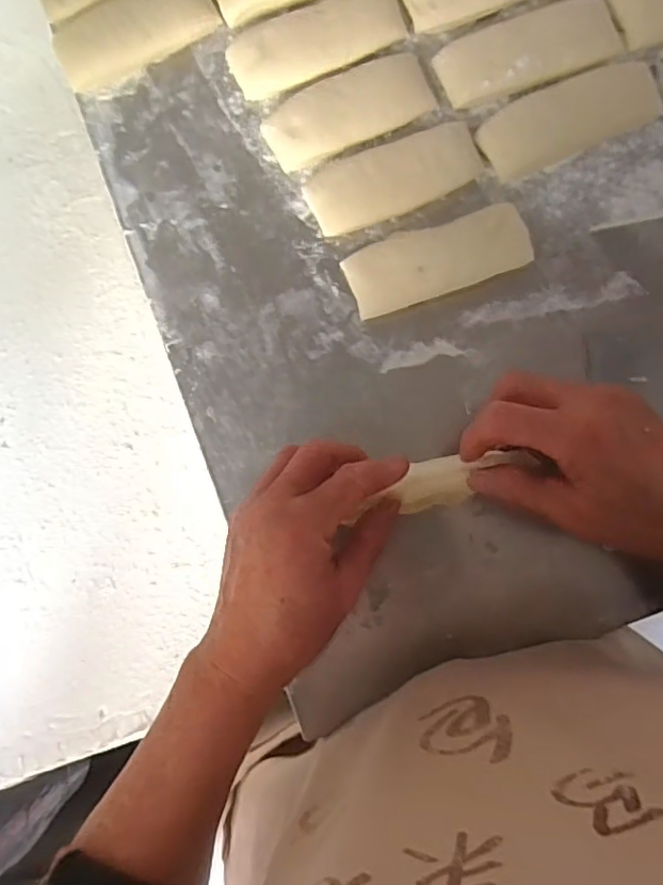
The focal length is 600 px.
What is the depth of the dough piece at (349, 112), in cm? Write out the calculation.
Edges: (268, 145), (424, 75)
Physical span ≈ 12.2 cm
Span in pixels = √((424 - 268)² + (145 - 75)²) = 171 px
Distance = focal length × physical span / span in pixels = 600 × 12.2 / 171 = 42.8 cm
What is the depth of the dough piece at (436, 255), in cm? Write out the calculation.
Edges: (349, 288), (528, 229)
Physical span ≈ 13.0 cm
Span in pixels = √((528 - 349)² + (288 - 229)²) = 188 px
Distance = focal length × physical span / span in pixels = 600 × 13.0 / 188 = 41.5 cm
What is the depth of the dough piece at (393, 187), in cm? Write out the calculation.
Edges: (309, 208), (477, 151)
Physical span ≈ 12.5 cm
Span in pixels = √((477 - 309)² + (208 - 151)²) = 177 px
Distance = focal length × physical span / span in pixels = 600 × 12.5 / 177 = 42.4 cm
